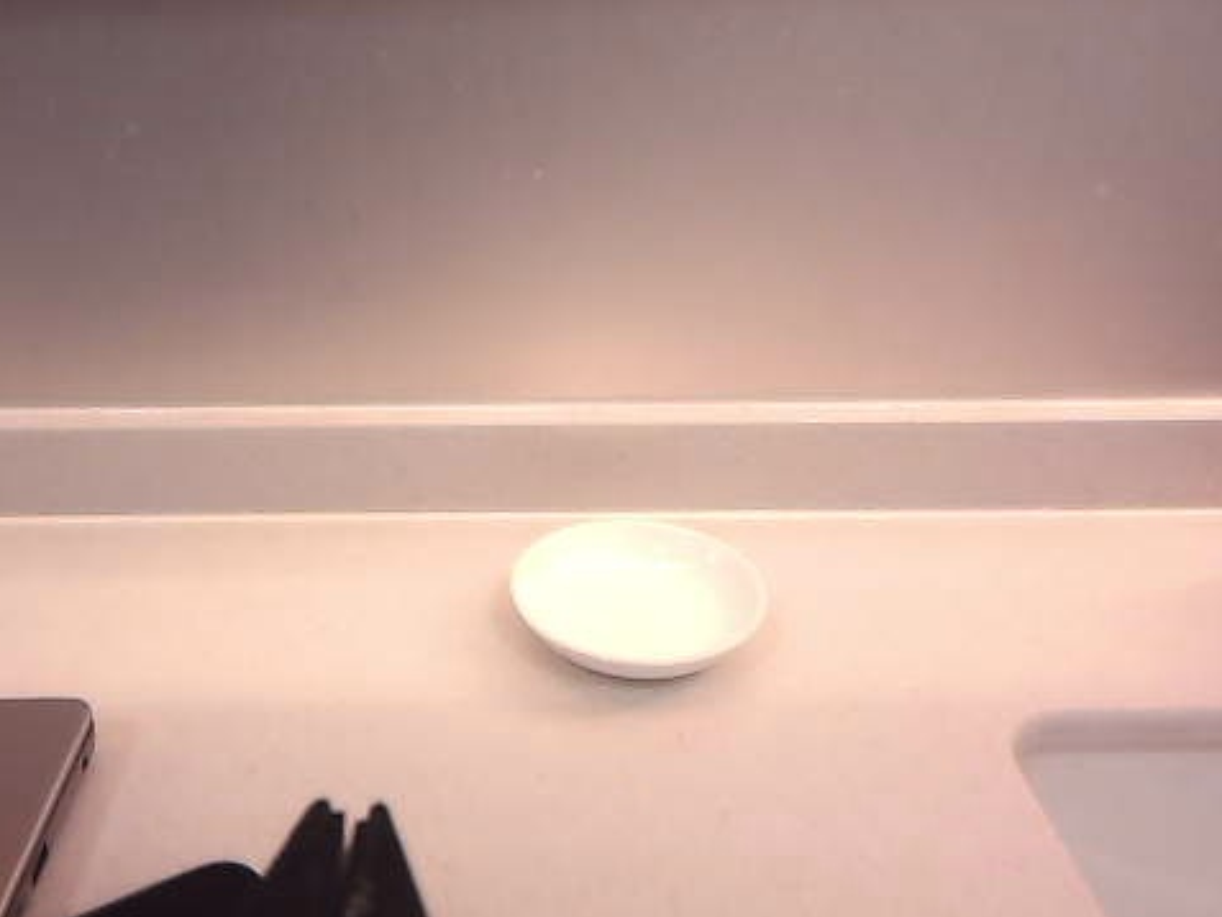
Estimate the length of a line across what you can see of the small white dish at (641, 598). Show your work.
Physical size ~ 10.5 cm
Edge pixels: (511, 599), (769, 599)
Size in the image = 769 - 511 = 258 px
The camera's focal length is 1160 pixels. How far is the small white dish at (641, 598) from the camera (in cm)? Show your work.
Distance = focal length * physical size / size in the image = 1160 * 10.5 / 258 = 47.2 cm
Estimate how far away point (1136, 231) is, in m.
0.530
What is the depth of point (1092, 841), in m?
0.379
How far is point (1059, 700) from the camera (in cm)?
44.2
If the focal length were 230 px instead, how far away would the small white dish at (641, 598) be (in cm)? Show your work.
Distance = focal length * physical size / size in the image = 230 * 10.5 / 258 = 9.4 cm
